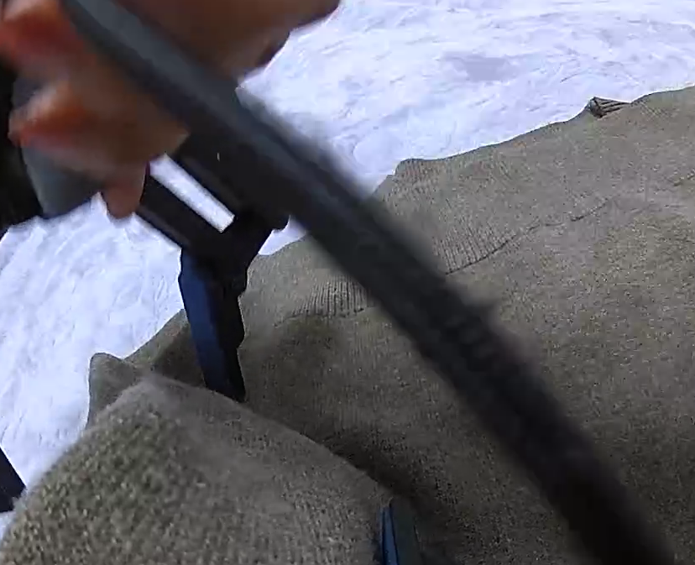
<question>checking depth order, the spot at (122, 251) or the spot at (533, 500) nearer the camera?</question>
<answer>The spot at (533, 500).</answer>
<question>Is the spot at (528, 300) out past 4 inches from the camera?</question>
<answer>Yep.</answer>
<question>Quick one: depth of the spot at (63, 315)?</question>
<answer>13.3 inches.</answer>
<question>Does the spot at (378, 7) fall at a range of less than 43 inches from the camera?</question>
<answer>Yep.</answer>
<question>The spot at (65, 366): how much farther than the spot at (378, 345)?</question>
<answer>4.0 inches.</answer>
<question>I need the actual distance from the spot at (63, 315) to the spot at (378, 345), not the on-screen one.</question>
<answer>10.3 inches.</answer>
